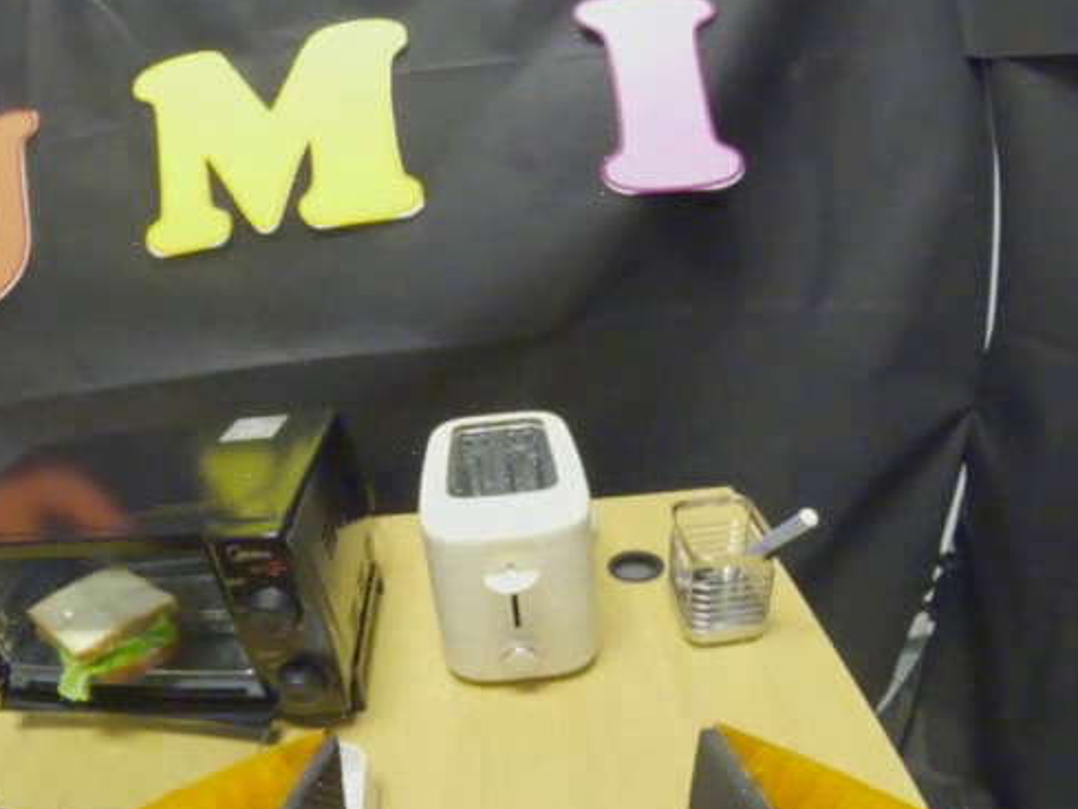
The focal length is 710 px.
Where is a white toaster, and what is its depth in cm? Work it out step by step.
Position in the image: (505, 479)
Opposite edges: (429, 556), (593, 537)
Span in the image = sqrt((593 - 429)^2 + (556 - 537)^2) = 165 px
Physical span ≈ 11.3 cm
Distance from the camera = focal length * physical span / span in the image = 710 * 11.3 / 165 = 48.6 cm
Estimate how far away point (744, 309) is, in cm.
79.4
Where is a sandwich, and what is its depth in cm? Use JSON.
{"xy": [102, 616], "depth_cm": 50.0}
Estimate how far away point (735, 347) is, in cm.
81.4
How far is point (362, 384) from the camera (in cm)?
84.2
